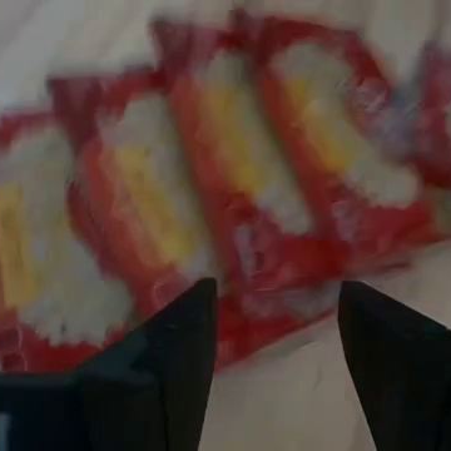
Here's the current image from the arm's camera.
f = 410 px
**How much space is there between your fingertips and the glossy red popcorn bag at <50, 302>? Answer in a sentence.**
Measured at the fingertips, my distance to the glossy red popcorn bag at <50, 302> is 124 mm.

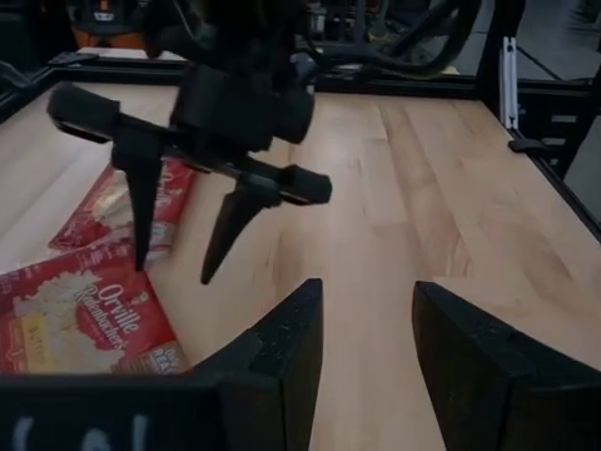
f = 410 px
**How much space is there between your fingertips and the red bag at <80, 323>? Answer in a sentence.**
Measured at the fingertips, my distance to the red bag at <80, 323> is 276 mm.

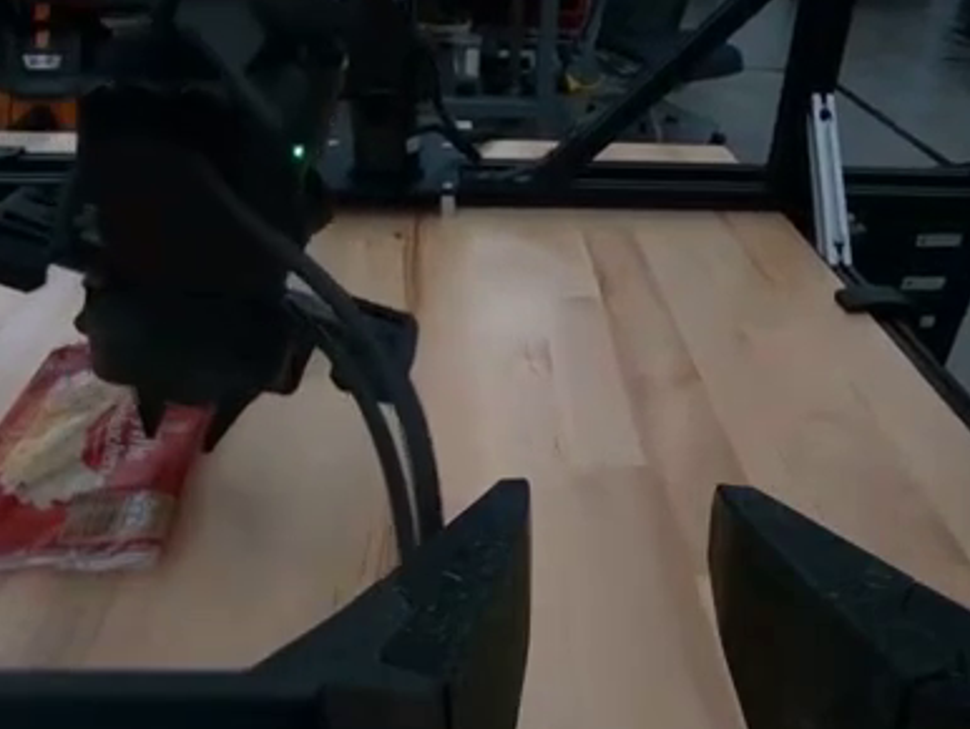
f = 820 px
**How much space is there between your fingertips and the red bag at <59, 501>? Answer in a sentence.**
Measured at the fingertips, my distance to the red bag at <59, 501> is 359 mm.

